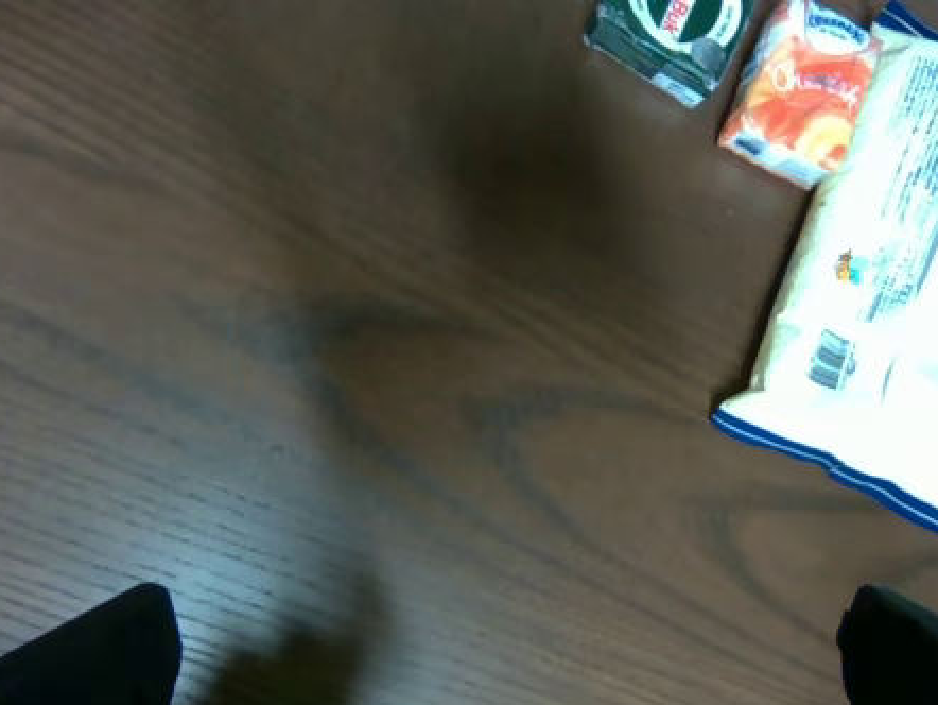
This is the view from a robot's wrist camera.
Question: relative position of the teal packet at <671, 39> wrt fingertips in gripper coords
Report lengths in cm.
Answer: Right by 7.2 cm / up by 7.6 cm / forward by 25.5 cm.

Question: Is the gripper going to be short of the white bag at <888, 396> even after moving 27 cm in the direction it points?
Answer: No.

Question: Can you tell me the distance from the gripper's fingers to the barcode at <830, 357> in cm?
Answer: Approximately 24.9 cm.

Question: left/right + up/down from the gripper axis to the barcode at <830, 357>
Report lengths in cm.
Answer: Right by 14.1 cm / down by 4.8 cm.

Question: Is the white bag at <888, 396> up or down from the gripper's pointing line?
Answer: Down.

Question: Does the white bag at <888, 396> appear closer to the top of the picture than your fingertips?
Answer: Yes.

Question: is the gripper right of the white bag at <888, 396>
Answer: No.

